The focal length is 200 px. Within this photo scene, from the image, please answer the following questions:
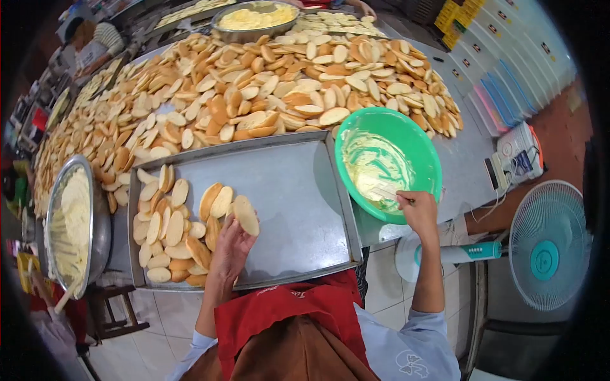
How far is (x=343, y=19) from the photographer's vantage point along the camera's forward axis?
0.802 meters

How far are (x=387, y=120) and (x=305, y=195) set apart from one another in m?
0.316

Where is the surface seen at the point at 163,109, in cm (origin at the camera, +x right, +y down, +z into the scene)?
(-50.2, -28.1, 54.9)

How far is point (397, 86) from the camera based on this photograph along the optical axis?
22.20 inches

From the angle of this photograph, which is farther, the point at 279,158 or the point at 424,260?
the point at 279,158

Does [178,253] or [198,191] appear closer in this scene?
[178,253]

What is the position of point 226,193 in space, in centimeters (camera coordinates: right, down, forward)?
(-18.8, 1.9, 47.8)

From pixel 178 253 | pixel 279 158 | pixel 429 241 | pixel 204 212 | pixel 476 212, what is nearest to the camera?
pixel 429 241

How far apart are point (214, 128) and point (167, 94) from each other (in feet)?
0.956

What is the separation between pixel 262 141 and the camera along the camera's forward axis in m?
0.498

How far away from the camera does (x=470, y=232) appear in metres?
1.115

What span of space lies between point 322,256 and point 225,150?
1.239 feet

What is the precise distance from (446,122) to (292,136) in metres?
0.614

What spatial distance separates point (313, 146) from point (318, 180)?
109mm

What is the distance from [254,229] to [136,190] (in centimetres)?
43.4

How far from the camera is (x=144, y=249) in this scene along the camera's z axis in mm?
385

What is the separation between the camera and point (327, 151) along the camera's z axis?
0.555 m

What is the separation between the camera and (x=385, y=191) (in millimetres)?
402

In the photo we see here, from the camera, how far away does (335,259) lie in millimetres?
465

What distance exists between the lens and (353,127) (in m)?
0.480

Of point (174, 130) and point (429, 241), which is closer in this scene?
point (429, 241)

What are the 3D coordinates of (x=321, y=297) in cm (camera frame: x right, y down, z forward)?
(3.3, 17.3, 26.6)

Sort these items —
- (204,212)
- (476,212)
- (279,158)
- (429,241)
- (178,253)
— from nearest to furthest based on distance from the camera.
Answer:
(429,241) → (178,253) → (204,212) → (279,158) → (476,212)
